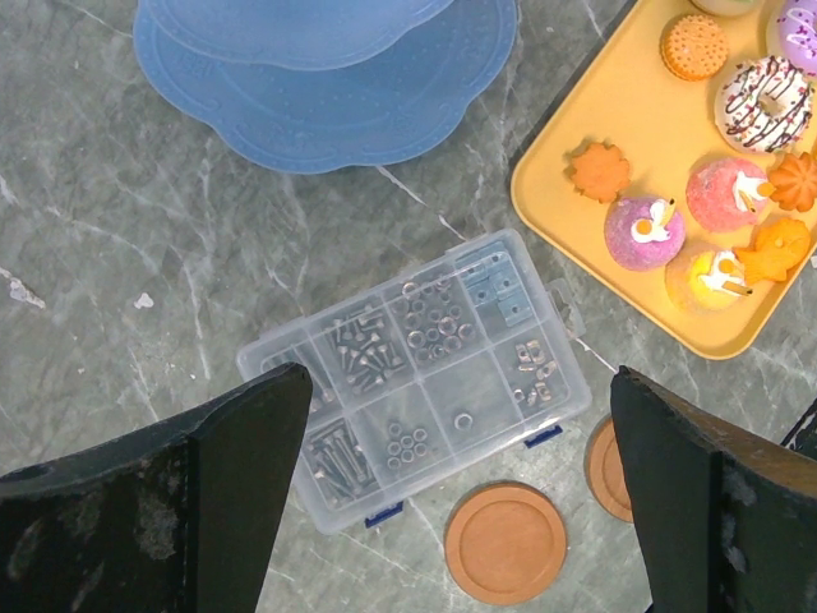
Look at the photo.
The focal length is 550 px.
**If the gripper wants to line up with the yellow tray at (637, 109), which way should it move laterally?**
right

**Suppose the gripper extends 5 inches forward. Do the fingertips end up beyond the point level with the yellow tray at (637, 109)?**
no

